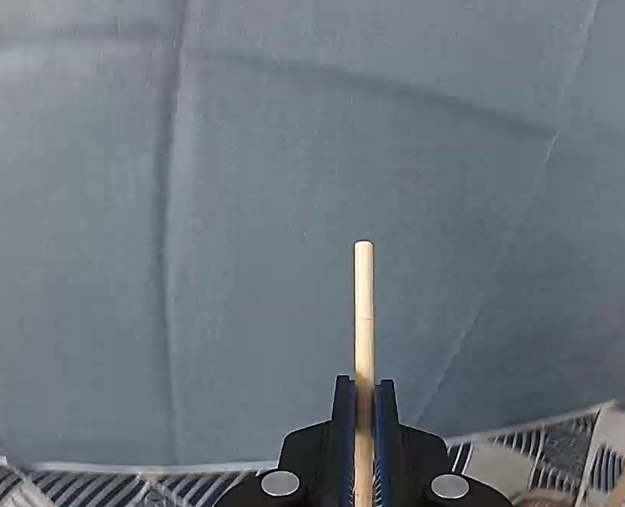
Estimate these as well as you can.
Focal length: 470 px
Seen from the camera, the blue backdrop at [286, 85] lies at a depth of one hundred ninety-six millimetres.
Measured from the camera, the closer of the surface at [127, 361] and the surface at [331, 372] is the surface at [127, 361].
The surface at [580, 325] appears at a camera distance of three hundred sixty-five millimetres.
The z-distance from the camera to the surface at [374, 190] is two hundred thirty-eight millimetres.
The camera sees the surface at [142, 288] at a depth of two hundred thirty-nine millimetres.
